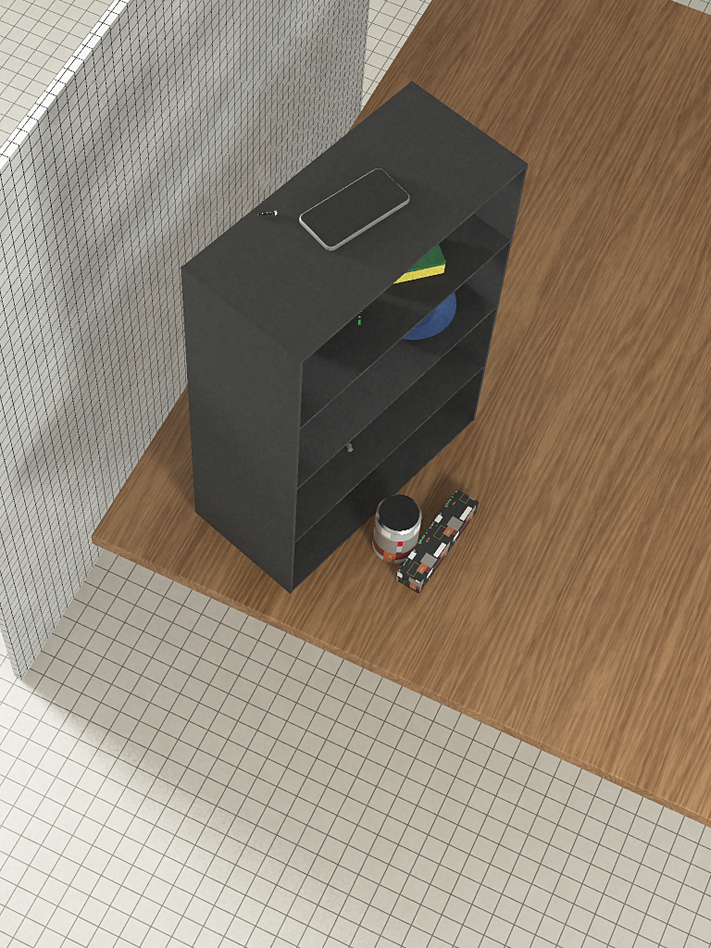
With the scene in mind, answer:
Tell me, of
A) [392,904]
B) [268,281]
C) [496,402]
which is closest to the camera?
[268,281]

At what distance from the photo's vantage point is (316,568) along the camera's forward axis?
2.871 m

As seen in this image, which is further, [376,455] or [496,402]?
[496,402]

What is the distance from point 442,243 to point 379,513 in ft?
1.548

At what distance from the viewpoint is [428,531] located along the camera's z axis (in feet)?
9.423

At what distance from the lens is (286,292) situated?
91.01 inches

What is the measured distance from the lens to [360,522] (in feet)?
9.556

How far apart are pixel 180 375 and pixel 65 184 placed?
1.030m

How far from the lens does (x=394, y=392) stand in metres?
2.644

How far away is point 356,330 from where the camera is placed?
98.11 inches

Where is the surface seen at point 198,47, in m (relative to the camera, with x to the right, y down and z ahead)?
(-0.278, -0.756, 3.090)

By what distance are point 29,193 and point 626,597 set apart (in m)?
1.158

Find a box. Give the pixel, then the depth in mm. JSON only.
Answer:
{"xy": [437, 541], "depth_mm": 2864}

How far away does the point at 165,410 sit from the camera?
3791 millimetres

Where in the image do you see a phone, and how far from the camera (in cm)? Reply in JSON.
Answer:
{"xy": [354, 209], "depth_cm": 237.6}

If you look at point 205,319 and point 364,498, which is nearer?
point 205,319

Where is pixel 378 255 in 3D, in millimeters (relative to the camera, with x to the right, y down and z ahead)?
(31, -295, 2350)

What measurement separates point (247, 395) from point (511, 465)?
695 millimetres

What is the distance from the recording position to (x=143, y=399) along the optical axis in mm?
3620
